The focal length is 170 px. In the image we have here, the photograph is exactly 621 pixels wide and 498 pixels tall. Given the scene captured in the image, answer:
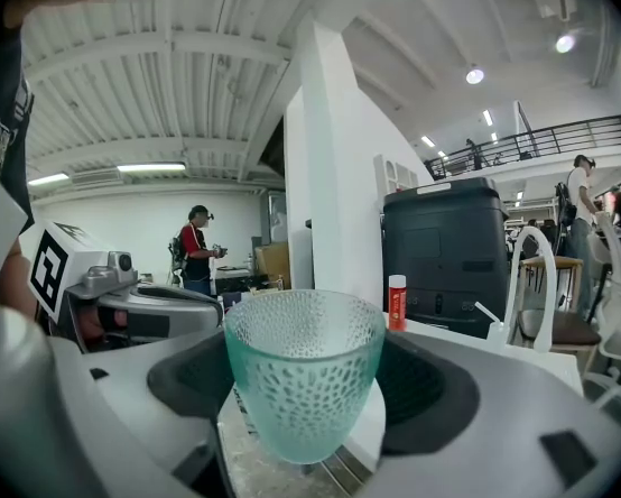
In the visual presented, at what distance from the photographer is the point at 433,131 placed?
4.101 meters

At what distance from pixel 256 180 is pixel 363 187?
337.1 centimetres

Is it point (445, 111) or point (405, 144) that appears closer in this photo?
point (405, 144)

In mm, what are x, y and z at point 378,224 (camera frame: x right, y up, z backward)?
(304, 107, -726)

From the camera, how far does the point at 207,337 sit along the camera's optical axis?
2.58 inches

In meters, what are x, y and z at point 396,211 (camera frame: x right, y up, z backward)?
(0.393, 0.170, -0.718)

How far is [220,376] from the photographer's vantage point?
0.063 m

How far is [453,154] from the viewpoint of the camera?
407.8 centimetres

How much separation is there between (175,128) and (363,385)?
3.099m

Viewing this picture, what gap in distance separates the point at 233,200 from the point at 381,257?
3776mm

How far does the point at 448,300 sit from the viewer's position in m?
0.564

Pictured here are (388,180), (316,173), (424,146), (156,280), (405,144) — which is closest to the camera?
(316,173)

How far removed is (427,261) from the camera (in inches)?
24.67

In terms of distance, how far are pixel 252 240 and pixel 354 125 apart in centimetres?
339.9

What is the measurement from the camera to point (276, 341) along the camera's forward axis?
0.321 feet

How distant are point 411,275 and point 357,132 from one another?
0.687m

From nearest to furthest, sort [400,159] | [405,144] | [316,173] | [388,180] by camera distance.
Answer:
[316,173] < [388,180] < [400,159] < [405,144]

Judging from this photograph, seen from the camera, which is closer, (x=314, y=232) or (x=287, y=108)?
(x=314, y=232)

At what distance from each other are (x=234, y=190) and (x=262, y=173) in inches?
31.23

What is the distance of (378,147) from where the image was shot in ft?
6.467

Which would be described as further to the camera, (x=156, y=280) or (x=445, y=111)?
(x=445, y=111)

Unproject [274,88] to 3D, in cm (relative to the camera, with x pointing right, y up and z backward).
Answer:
(-35.6, 158.4, -126.0)

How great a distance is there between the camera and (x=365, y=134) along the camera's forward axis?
2.302ft
